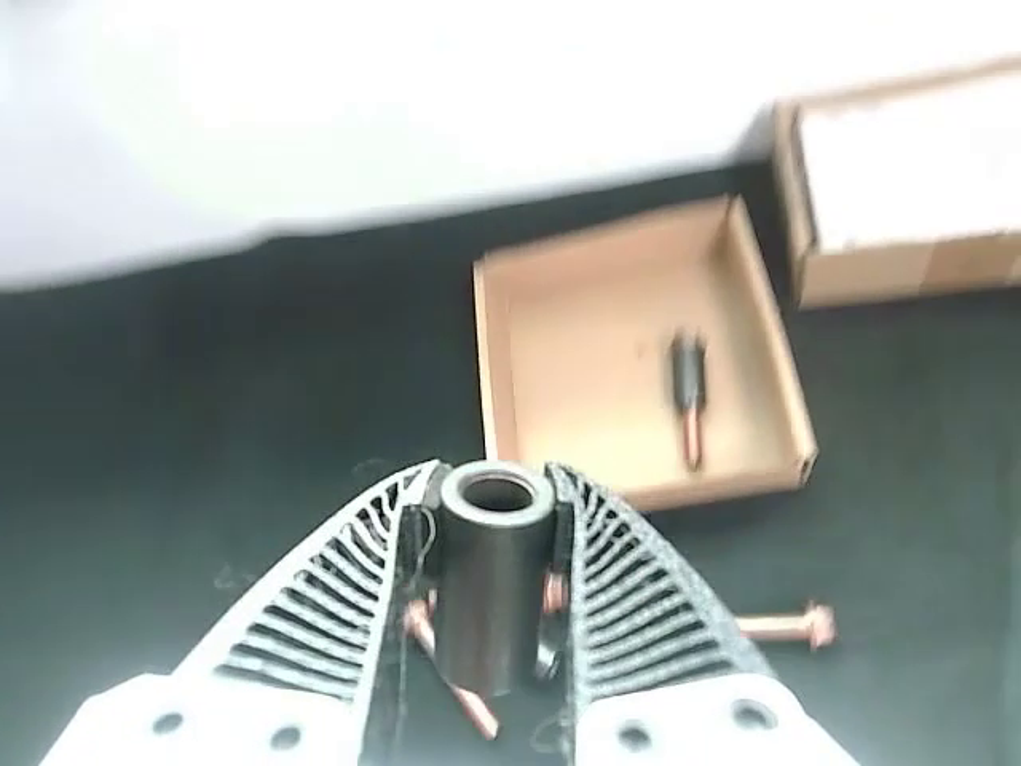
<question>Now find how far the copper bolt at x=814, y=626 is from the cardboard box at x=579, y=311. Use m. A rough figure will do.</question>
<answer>0.21 meters or so.</answer>
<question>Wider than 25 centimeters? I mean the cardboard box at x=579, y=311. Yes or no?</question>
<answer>No.</answer>
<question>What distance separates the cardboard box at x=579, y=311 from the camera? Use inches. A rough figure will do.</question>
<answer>Roughly 17 inches.</answer>
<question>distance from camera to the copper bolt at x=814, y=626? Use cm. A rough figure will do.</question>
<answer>The camera is 32 centimeters from the copper bolt at x=814, y=626.</answer>
